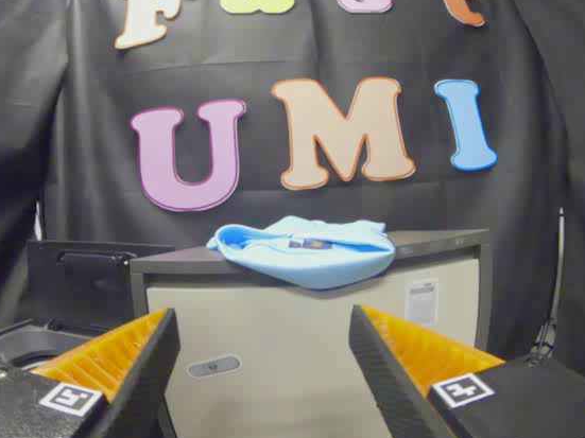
For my depth test, please say which of the light blue garment and pixel (498,106) is the farther object. Answer "not visible" if you can't see it. Answer: pixel (498,106)
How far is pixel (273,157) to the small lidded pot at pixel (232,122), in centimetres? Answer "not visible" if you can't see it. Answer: not visible
